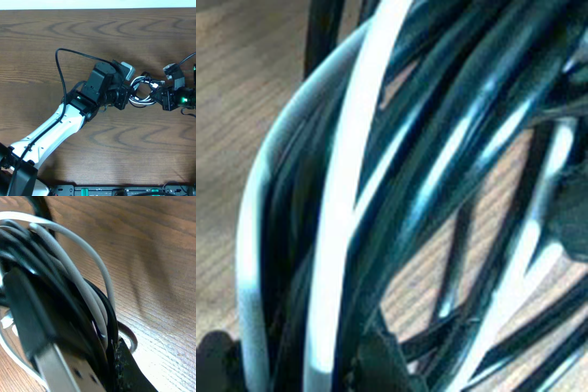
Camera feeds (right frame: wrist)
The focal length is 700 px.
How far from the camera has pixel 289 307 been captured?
0.087 metres

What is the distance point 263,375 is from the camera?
3.25 inches

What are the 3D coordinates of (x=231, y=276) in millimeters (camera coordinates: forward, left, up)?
(238, 55, -27)

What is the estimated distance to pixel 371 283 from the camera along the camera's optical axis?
0.286 feet

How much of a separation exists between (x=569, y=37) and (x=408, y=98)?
0.024m

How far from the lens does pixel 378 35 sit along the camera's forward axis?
0.088 meters

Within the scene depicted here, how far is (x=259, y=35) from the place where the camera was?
0.266 metres

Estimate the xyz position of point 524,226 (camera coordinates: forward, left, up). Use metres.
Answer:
(0.140, -0.025, -0.006)

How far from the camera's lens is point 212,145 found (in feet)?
0.807

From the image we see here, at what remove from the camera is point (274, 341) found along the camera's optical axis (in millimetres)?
90

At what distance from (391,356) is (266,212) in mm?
25

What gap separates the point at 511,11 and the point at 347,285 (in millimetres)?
42

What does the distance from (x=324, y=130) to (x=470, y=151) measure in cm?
1.9

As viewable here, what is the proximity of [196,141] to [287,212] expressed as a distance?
163 millimetres

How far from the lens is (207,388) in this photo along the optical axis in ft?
0.241

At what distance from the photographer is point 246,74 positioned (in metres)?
0.259

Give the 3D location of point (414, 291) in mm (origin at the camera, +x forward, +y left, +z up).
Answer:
(271, -7, -35)
